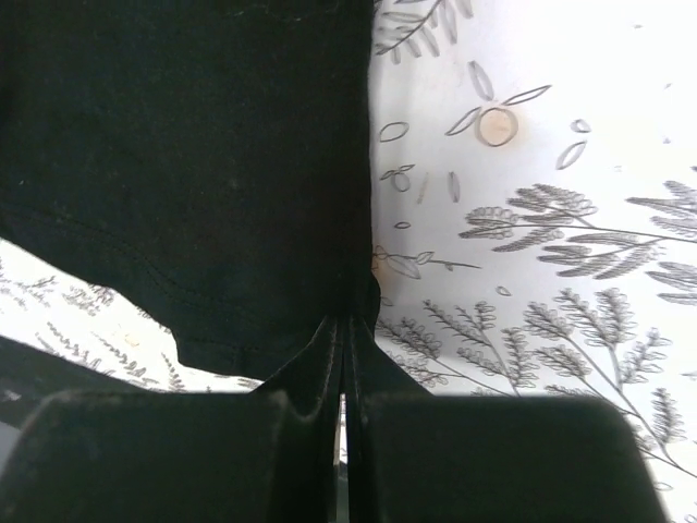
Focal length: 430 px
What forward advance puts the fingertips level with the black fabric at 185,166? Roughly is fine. Something like 0.03 metres.
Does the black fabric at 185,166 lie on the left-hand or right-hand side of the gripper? Hmm, left.
